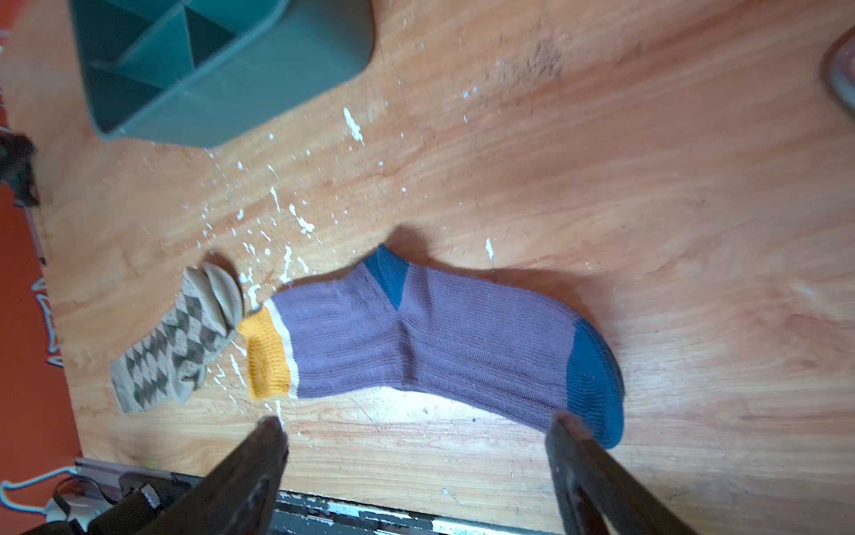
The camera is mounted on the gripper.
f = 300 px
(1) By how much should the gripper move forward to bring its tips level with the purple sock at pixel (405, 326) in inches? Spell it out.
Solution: Five inches.
